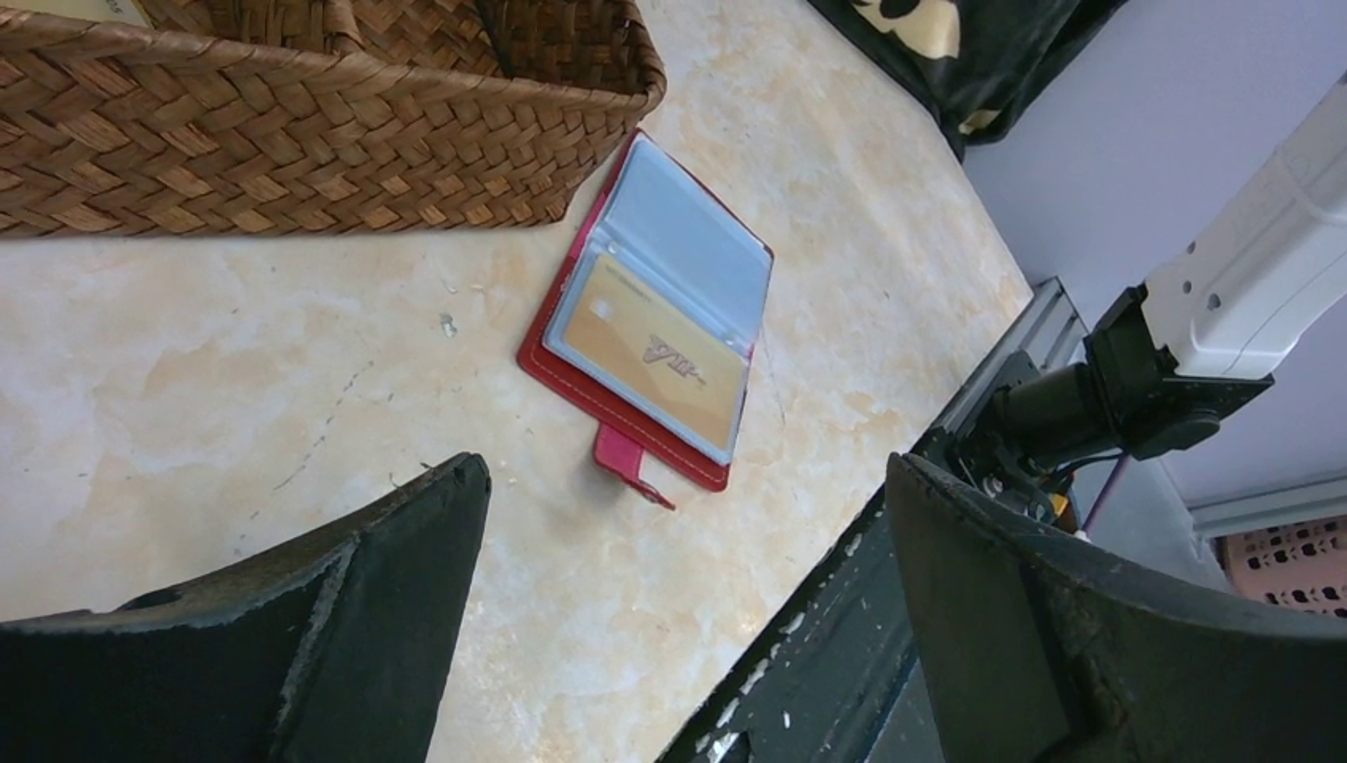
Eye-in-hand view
max dimension of the gold card located at (629, 333) ... 8.6cm.
larger camera distance the basket located at (264, 118) or the red card holder ... The red card holder.
the gold card located at (629, 333) camera range ... 28.2cm.
